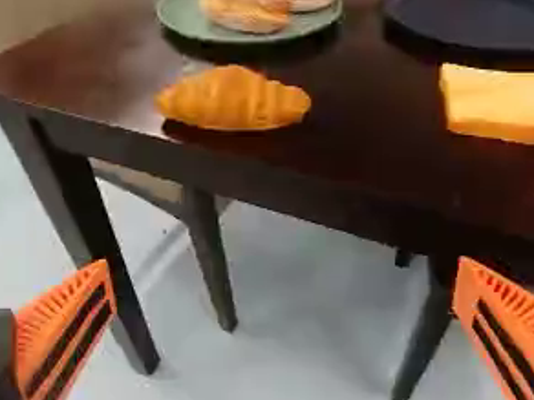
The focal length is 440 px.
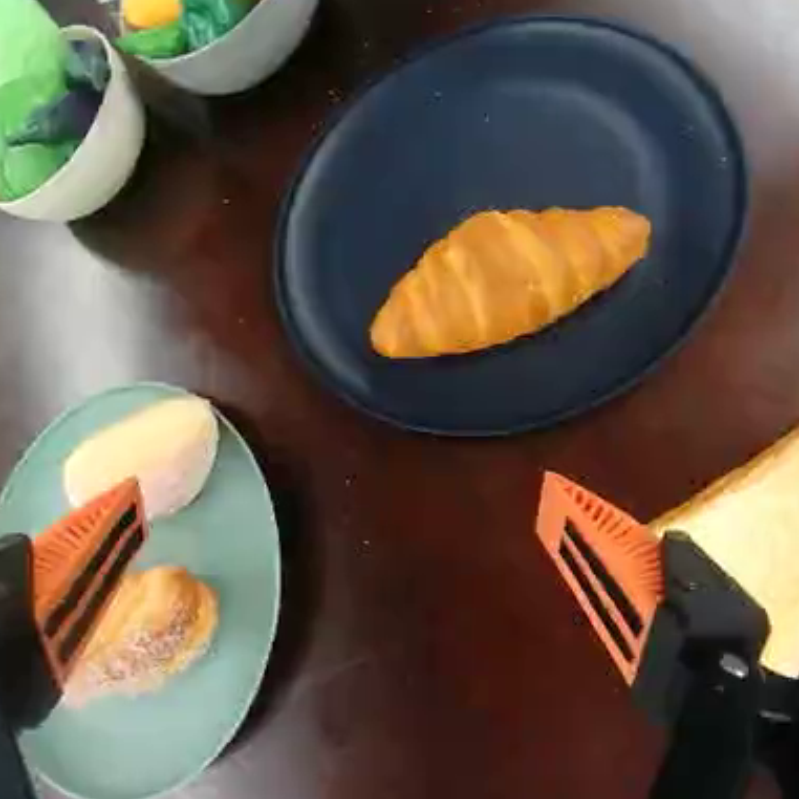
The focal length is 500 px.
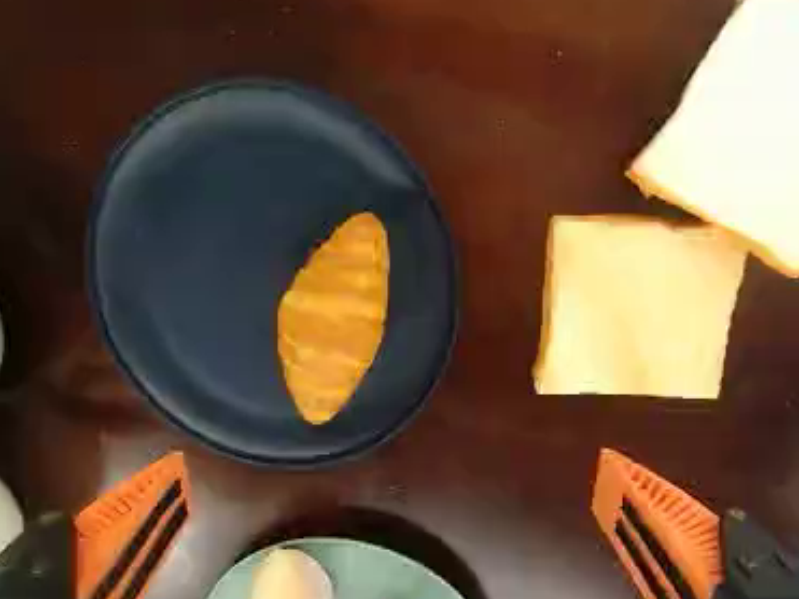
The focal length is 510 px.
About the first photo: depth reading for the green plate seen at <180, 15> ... 0.582 m.
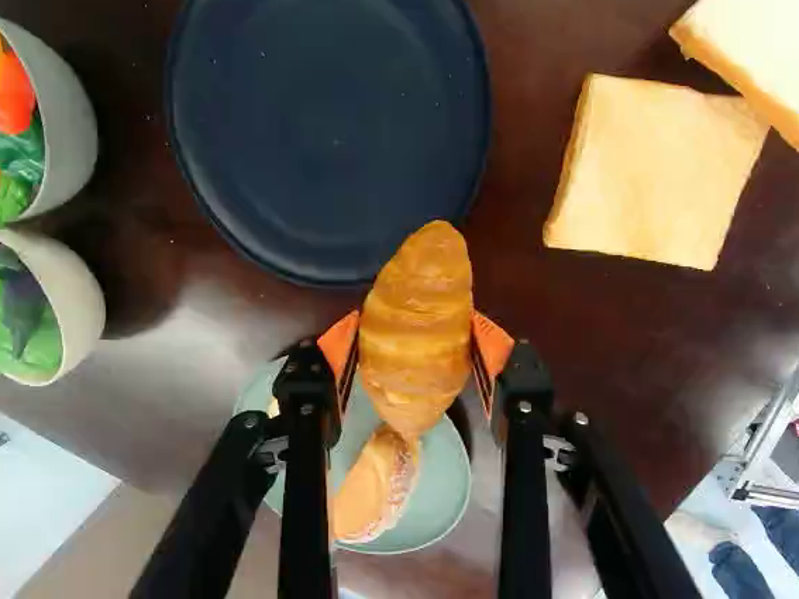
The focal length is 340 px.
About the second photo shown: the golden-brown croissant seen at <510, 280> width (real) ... 0.065 m.
